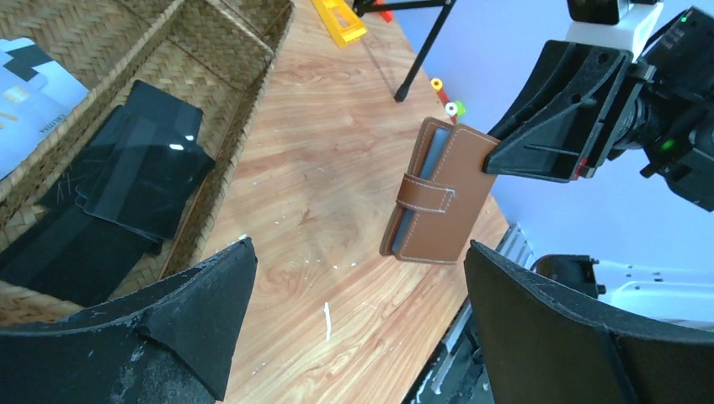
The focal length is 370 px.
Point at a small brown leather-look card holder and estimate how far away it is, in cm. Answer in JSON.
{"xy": [444, 188], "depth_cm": 25.0}
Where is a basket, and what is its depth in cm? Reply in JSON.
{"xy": [184, 45], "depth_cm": 32.1}
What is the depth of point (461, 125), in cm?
23.7
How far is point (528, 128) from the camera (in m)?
0.26
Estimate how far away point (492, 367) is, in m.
0.12
